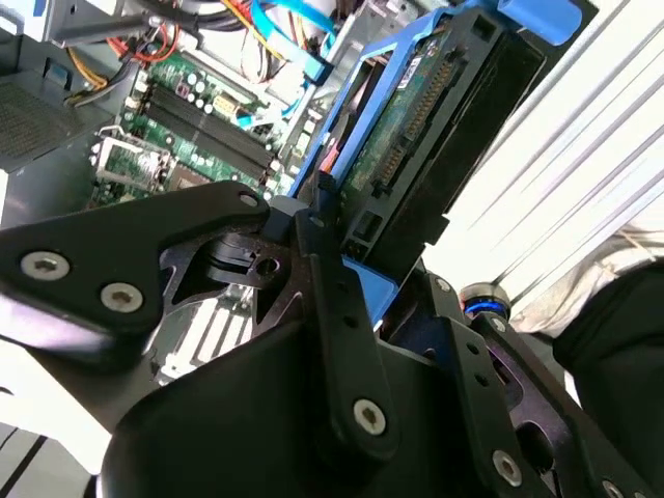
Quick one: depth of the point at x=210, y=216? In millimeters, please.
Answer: Around 96 millimeters.
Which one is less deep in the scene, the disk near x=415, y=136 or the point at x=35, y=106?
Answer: The nearer one is the disk near x=415, y=136.
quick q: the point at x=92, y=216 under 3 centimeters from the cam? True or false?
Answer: false
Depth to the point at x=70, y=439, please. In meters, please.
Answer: Maybe 0.067 meters.
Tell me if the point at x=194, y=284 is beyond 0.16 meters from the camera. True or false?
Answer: false
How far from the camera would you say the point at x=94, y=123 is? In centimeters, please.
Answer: Roughly 38.6 centimeters from the viewpoint.
